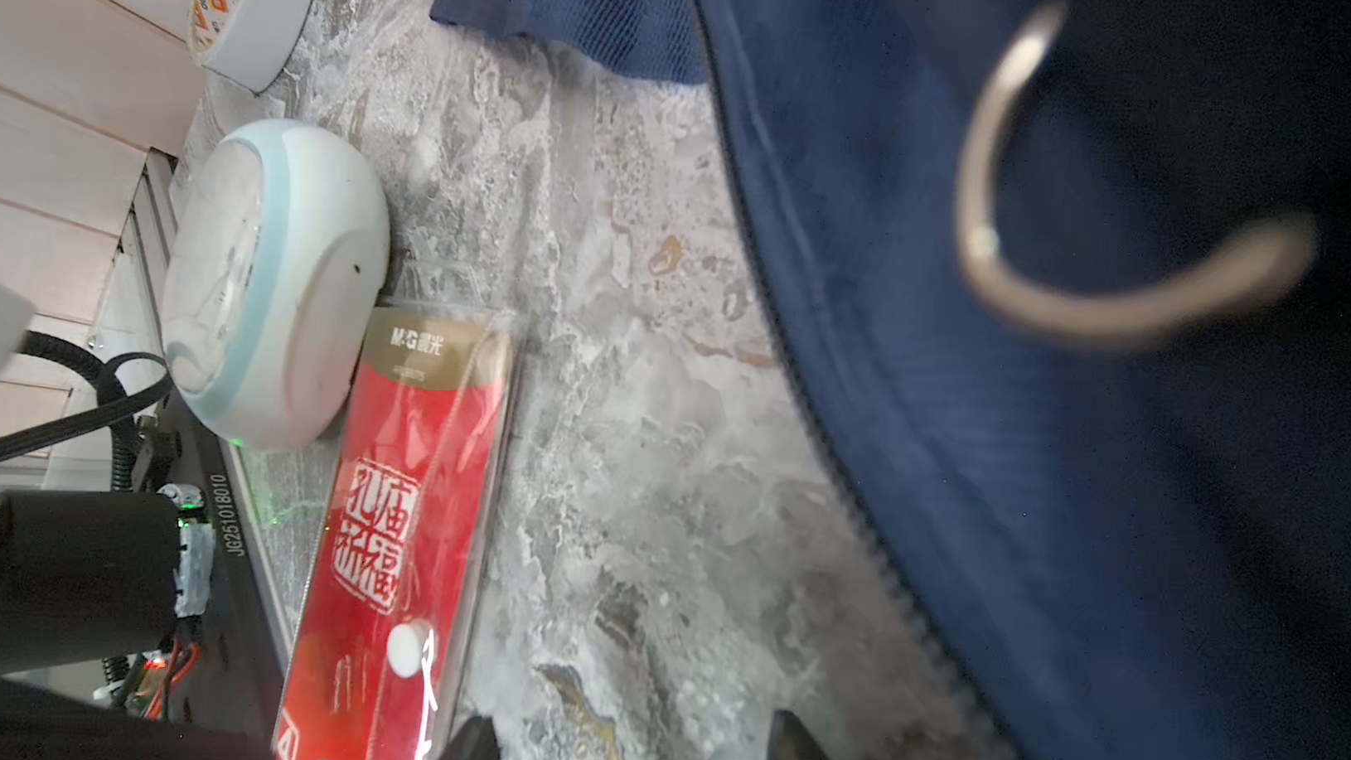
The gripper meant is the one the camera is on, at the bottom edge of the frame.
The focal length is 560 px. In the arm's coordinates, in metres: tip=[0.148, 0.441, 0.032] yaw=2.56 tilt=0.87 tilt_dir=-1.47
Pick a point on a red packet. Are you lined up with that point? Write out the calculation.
Red packet: at (393, 588)
Where the gripper would land if lowered straight down: (678, 714)
Error right in the picture ≈ -0.086 m
Error up in the picture ≈ 0.019 m
Picture right, in the arm's axes = (cos(yaw), sin(yaw)) = (cos(2.56), sin(2.56)) = (-0.836, 0.549)
Picture up, in the arm's axes = (-sin(yaw), cos(yaw)) = (-0.549, -0.836)
Move = error right * picture right + error up * picture up = -0.086 * (-0.836, 0.549) + 0.019 * (-0.549, -0.836) = (0.061, -0.063) m
New position = tip + move = (0.148, 0.441) + (0.061, -0.063) = (0.209, 0.378) m
Distance to move = sqrt(0.061^2 + (-0.063)^2) = 0.088 m
Lined up (within 0.02 m)? 0.088 >= 0.02, so no
